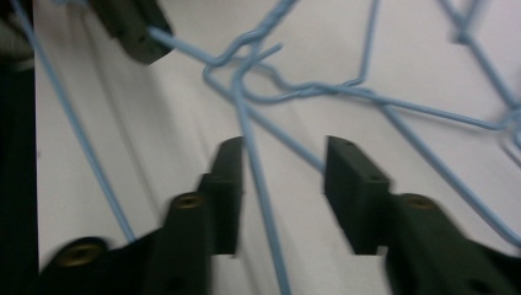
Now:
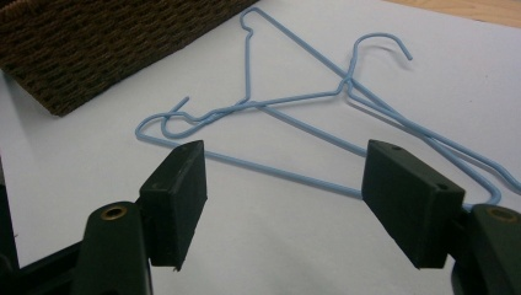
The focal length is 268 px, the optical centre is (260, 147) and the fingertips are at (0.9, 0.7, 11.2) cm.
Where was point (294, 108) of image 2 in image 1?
[423, 123]
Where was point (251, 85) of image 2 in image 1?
[369, 62]
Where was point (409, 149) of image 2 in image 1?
out of view
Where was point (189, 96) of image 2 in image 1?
[284, 44]
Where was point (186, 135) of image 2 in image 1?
[267, 103]
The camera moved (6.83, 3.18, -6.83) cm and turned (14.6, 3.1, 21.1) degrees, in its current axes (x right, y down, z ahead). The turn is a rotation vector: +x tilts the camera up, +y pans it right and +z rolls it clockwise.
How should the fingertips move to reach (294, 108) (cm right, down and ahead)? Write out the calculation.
Same point in image 1: (423, 123)
Lens distortion: small
With the camera's turn undone = (423, 123) rotated by (-14.6, -3.1, -21.1) degrees = (395, 138)
Shift in x = 395 − 294 = 101 px
Pixels from centre = 395 − 260 = 135 px
Depth = (focal length × move right − pixels from centre × move ahead) ÷ shift = (268 × 6.83 − 135 × (-6.83)) ÷ 101 = (1830.44 − (-922.05)) ÷ 101 = 2752.49 ÷ 101 = 27.3 cm
Right of the camera = (x − centre x) × depth ÷ focal length = (294 − 260) × 27.3 ÷ 268 = 3.5 cm
Down from the camera = (y − centre y) × depth ÷ focal length = (108 − 147) × 27.3 ÷ 268 = -4.0 cm
Offset = (right, down, depth) − fingertips = (3.5, -4.0, 27.3) − (0.9, 0.7, 11.2) = (2.6, -4.7, 16.1) cm
Would closing now pinch that exact spot? no
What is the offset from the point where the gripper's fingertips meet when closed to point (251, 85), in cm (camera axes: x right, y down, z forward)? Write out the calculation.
Same point in image 1: (369, 62)
Lens distortion: small
With the camera's turn undone = (369, 62) rotated by (-14.6, -3.1, -21.1) degrees = (324, 104)
Shift in x = 324 − 251 = 73 px
Pixels from centre = 324 − 260 = 64 px
Depth = (focal length × move right − pixels from centre × move ahead) ÷ shift = (268 × 6.83 − 64 × (-6.83)) ÷ 73 = (1830.44 − (-437.12)) ÷ 73 = 2267.56 ÷ 73 = 31.1 cm
Right of the camera = (x − centre x) × depth ÷ focal length = (251 − 260) × 31.1 ÷ 268 = -1.0 cm
Down from the camera = (y − centre y) × depth ÷ focal length = (85 − 147) × 31.1 ÷ 268 = -7.2 cm
Offset = (right, down, depth) − fingertips = (-1.0, -7.2, 31.1) − (0.9, 0.7, 11.2) = (-1.9, -7.9, 19.9) cm
Would closing now pinch that exact spot? no
